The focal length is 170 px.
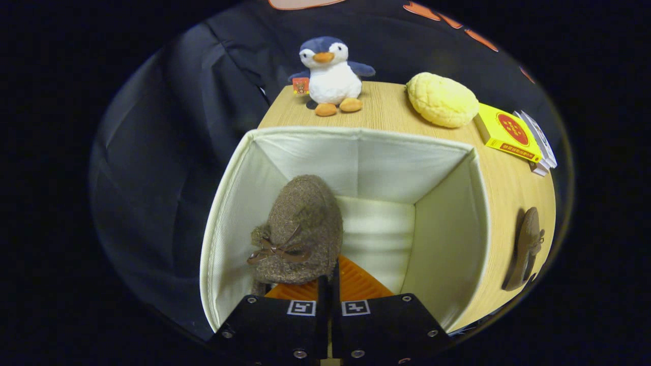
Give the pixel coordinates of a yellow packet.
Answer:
[508,132]

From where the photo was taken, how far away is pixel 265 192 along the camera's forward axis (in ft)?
0.544

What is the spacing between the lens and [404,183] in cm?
17.3

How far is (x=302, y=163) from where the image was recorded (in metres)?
0.169

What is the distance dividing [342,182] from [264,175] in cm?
9.0

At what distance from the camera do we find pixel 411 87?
0.278 m

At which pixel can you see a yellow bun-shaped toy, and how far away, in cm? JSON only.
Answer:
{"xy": [441, 99], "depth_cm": 21.9}

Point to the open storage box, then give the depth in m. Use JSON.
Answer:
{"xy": [231, 203], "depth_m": 0.120}

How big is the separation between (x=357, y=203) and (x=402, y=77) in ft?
1.633

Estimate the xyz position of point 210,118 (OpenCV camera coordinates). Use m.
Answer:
(-0.462, -0.314, 0.462)

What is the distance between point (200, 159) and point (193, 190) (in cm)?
13.8

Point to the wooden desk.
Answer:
(513, 203)

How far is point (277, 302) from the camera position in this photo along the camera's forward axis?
0.205 feet

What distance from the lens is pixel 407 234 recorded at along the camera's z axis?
218 mm

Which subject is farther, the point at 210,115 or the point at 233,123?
the point at 233,123

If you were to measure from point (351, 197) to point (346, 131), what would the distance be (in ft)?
0.480

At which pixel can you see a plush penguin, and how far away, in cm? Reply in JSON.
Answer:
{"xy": [330, 74], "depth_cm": 26.0}

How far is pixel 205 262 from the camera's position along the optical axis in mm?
90

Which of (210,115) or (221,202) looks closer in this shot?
(221,202)

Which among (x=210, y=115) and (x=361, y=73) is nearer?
(x=361, y=73)

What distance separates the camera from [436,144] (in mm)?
102

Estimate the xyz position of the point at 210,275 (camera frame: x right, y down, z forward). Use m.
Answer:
(-0.097, 0.080, 0.090)
